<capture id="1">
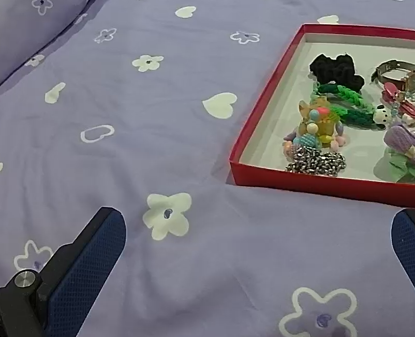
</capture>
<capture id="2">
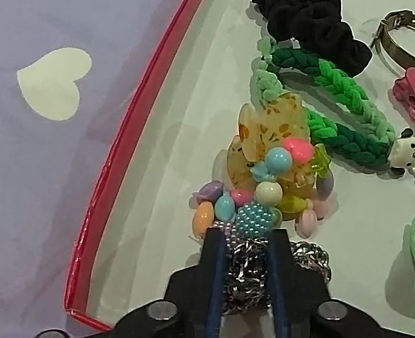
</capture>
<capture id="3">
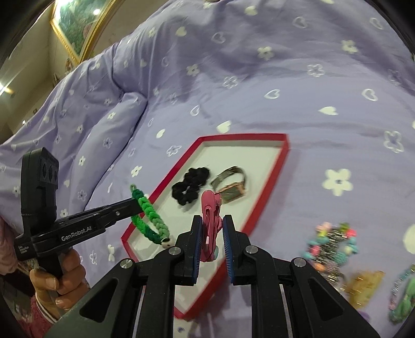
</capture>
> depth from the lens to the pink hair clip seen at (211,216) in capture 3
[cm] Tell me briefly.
Close to 12.8 centimetres.
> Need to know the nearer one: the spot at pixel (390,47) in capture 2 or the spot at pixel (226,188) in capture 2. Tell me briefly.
Looks like the spot at pixel (226,188) in capture 2.
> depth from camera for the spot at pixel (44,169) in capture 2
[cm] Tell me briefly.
It's roughly 14.1 centimetres from the lens.
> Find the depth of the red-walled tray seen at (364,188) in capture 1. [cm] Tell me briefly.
It's roughly 20.4 centimetres from the lens.
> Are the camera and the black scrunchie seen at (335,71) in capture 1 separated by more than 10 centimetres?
yes
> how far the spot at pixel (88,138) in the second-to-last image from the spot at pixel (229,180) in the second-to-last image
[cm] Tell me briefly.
It's about 6.2 centimetres.
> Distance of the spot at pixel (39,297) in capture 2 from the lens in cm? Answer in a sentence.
The spot at pixel (39,297) in capture 2 sits about 11.7 centimetres away.
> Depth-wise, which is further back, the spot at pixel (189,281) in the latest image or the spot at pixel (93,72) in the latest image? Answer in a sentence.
I'd go with the spot at pixel (93,72) in the latest image.
